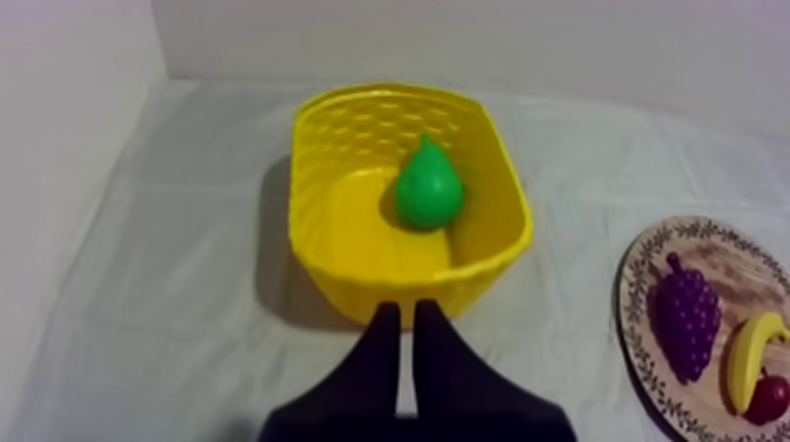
(1) Using the wrist camera's axes, express the position of the yellow basket near (374, 262) relative to the round wooden board near (744, 274) as left/right, up/down and forward/back distances.
Solution: left by 47.4 centimeters, up by 2.7 centimeters, back by 0.8 centimeters
(2) Compared to the round wooden board near (744, 274), does the green pear lie to the left or the right in this wrist-camera image?
Solution: left
(3) Should the green pear go down or up in the frame in order to reach the yellow basket near (374, 262)?
Solution: down
(4) Is the width of the green pear shorter than 10 centimeters? (Y/N)
Solution: Y
